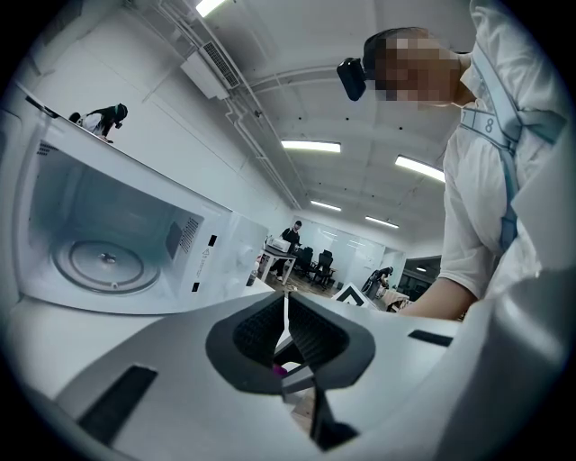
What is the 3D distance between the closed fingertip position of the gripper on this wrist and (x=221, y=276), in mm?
205

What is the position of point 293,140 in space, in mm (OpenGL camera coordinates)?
(112, 1687, -2353)

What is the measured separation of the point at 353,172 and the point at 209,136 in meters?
3.89

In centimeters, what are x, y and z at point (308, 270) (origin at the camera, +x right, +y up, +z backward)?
(74.0, -154.7, -483.3)

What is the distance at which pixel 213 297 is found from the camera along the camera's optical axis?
25.0cm

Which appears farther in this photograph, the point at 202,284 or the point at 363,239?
the point at 363,239

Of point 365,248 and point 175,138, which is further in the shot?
point 365,248

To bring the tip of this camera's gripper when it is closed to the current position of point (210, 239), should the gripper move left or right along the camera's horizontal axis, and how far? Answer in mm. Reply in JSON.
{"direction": "left", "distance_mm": 156}

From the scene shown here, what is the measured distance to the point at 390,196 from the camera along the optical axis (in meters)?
3.95

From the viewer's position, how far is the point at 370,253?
5.13 metres

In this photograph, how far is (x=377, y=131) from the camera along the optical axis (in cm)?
210.4

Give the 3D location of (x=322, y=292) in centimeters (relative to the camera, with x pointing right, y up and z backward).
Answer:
(106.1, -196.0, -388.5)

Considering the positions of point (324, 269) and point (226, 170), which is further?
point (324, 269)

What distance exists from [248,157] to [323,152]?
6.809 ft

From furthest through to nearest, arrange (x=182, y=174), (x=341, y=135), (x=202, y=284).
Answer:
(x=341, y=135)
(x=182, y=174)
(x=202, y=284)

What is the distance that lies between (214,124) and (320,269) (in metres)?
5.32

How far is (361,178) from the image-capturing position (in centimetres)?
384.6

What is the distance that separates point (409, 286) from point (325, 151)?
5.87 metres

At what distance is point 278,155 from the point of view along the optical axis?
13.218ft

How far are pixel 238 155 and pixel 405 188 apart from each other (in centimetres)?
476.6

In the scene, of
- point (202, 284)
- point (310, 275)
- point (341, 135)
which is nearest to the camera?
point (202, 284)

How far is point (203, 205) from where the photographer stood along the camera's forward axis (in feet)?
0.69

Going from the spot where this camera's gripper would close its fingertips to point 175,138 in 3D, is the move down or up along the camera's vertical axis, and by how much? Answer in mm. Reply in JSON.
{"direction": "up", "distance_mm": 1648}

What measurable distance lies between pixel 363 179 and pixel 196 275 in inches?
185.15

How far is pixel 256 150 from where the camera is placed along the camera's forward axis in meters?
3.08

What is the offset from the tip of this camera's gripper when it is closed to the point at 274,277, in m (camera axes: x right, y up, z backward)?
(-0.366, -1.210, -3.242)

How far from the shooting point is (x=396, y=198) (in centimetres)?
384.2
